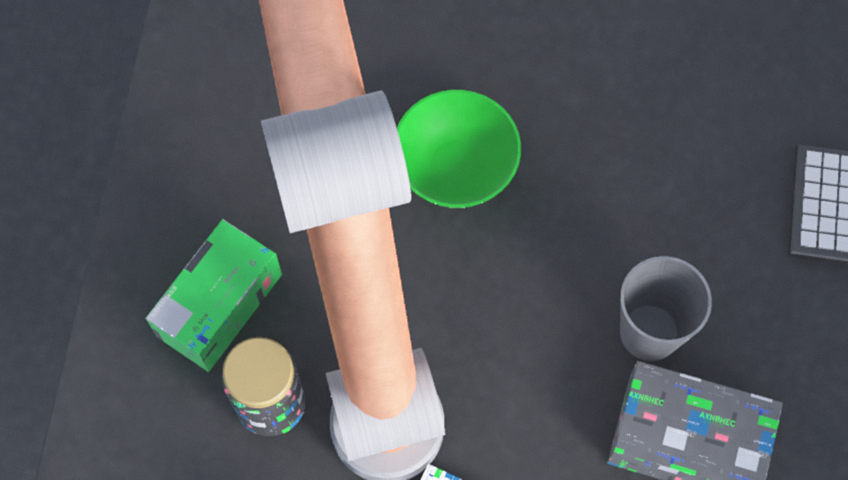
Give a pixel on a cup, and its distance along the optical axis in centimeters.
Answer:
(662, 307), 154.6 centimeters

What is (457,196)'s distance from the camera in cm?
159.0

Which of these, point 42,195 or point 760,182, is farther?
point 42,195

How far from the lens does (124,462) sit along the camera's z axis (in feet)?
4.913

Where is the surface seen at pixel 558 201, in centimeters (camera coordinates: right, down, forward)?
(14.7, -4.2, 159.7)

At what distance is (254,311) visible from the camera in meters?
1.554

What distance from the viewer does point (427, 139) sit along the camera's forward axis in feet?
5.291

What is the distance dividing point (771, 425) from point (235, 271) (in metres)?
0.562

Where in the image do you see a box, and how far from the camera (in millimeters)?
(215,295), 1488 millimeters

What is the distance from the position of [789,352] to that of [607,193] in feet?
0.847

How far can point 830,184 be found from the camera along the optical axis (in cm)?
158.8

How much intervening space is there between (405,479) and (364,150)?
20.06 inches

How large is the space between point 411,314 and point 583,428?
0.217 meters

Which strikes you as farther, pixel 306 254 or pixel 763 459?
pixel 306 254

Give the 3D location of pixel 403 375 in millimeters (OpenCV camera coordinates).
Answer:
(-19, 124, 1330)

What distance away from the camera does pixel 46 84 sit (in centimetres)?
269.1

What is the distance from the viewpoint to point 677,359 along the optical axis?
153.4 centimetres

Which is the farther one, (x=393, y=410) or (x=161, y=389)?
(x=161, y=389)

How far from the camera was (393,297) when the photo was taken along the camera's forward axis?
1.239 m
